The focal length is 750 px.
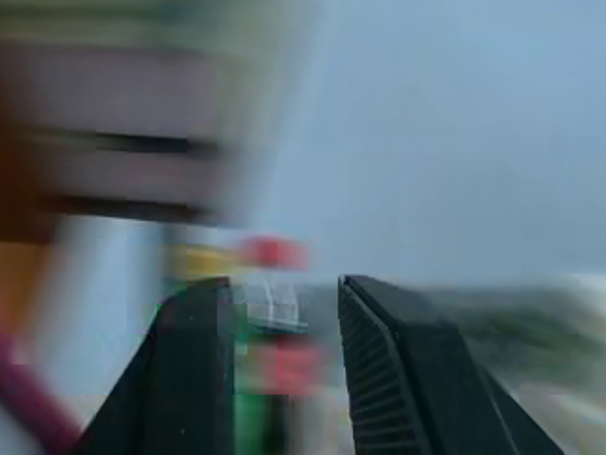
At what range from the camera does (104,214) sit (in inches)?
8.57

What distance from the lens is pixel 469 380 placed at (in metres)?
0.07

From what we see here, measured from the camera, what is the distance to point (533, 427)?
71 millimetres

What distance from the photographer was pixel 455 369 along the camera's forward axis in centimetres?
7.4

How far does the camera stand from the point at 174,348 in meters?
0.07

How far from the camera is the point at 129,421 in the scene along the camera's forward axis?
68 mm

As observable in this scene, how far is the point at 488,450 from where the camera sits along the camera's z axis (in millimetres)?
66

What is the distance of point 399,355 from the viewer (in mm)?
76

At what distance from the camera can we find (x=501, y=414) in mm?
71
